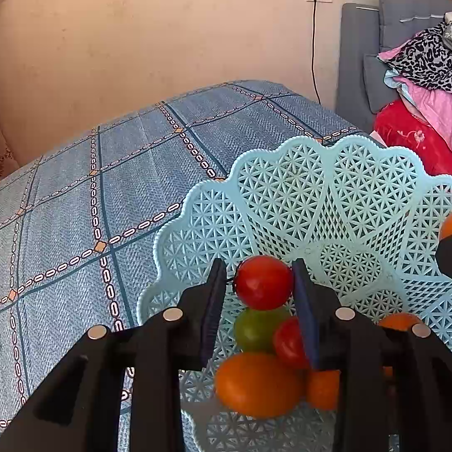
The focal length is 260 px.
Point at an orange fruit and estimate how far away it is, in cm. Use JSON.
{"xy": [253, 383], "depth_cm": 9.4}
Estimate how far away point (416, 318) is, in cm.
11.3
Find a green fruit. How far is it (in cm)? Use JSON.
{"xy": [255, 326], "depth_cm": 12.5}
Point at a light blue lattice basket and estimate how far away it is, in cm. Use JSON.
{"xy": [359, 208], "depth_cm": 18.7}
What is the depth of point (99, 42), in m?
0.68
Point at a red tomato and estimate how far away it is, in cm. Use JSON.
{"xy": [262, 279], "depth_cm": 10.7}
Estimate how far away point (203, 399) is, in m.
0.10
